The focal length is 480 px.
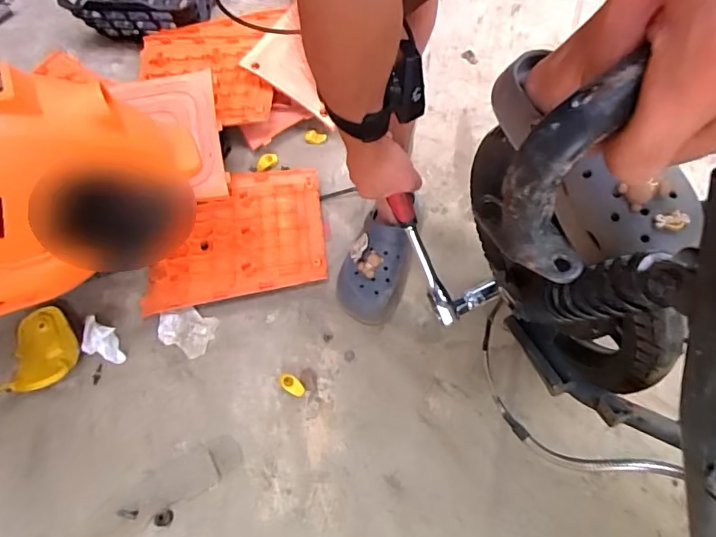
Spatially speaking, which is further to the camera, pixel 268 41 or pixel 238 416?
pixel 268 41

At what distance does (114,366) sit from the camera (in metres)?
0.835

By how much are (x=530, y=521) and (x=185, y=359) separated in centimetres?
59.9

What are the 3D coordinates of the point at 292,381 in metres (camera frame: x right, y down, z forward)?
(-0.103, 0.184, 0.780)

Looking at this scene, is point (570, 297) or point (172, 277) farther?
point (172, 277)

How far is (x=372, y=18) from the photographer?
0.300 m

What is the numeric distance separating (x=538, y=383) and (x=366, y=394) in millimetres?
280

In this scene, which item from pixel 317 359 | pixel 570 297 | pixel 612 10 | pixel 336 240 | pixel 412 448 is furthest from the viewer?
pixel 336 240

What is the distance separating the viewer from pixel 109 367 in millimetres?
834

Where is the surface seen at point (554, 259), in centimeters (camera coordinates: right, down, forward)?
(8.1, -0.4, 18.9)

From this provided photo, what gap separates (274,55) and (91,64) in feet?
1.550

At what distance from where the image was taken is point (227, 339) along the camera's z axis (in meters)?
0.838

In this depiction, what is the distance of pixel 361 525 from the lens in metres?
0.680

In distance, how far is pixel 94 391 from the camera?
81.8 cm

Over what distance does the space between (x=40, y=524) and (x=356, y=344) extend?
52.0cm

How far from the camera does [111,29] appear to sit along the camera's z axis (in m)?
1.213

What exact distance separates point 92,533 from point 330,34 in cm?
75.8

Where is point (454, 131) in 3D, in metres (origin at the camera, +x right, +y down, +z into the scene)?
(0.207, -0.291, 0.996)

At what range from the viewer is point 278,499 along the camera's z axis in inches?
28.00

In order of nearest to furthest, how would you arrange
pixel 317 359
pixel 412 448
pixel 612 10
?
pixel 612 10 < pixel 412 448 < pixel 317 359

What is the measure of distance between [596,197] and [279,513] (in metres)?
0.607

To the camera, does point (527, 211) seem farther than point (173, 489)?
No

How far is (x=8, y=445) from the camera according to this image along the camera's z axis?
0.787 meters
